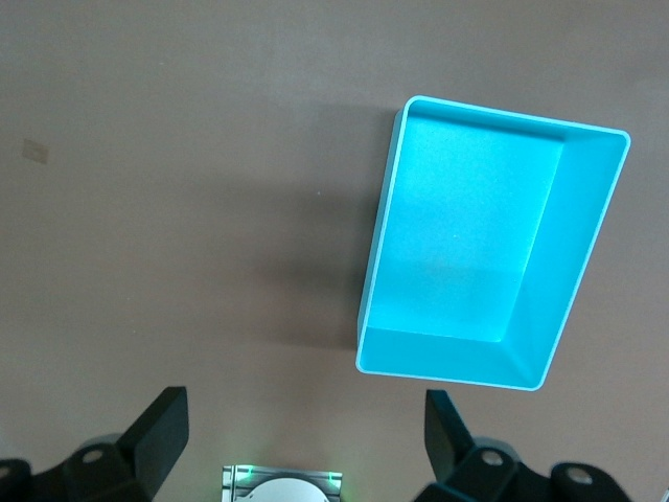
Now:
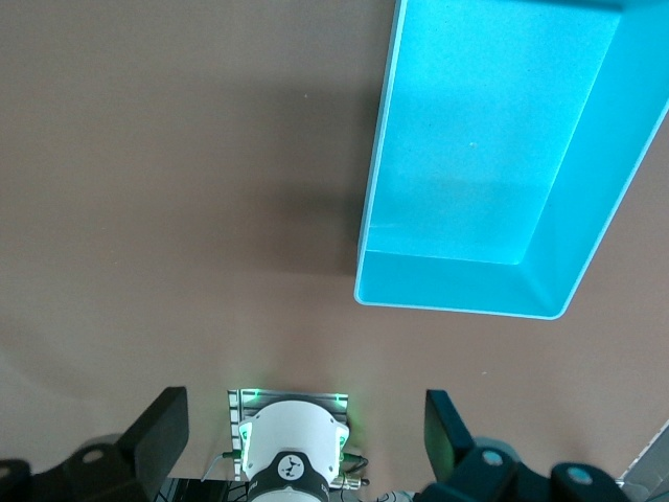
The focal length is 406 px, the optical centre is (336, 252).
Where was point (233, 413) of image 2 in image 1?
[225, 493]
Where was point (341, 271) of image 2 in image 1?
[342, 345]
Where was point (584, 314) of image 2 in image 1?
[563, 391]
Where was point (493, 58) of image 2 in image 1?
[470, 170]
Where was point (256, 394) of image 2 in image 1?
[250, 472]
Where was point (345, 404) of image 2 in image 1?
[339, 484]
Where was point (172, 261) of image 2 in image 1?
[187, 332]
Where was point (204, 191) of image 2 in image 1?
[224, 269]
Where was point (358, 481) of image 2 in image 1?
out of view
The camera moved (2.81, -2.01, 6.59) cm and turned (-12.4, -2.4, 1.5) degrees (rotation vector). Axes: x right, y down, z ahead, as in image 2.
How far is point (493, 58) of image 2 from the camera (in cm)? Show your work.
In image 1: (470, 170)
Lens distortion: small
Without the rotation = (470, 170) rotated by (12.4, 2.4, -1.5) degrees = (496, 66)
Parallax in y = 66 − 58 = 8 px, too small to triangulate
Depth ≈ 40.8 cm
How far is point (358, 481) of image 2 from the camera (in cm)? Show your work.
In image 1: out of view, so can't triangulate
Depth ≈ 78.0 cm
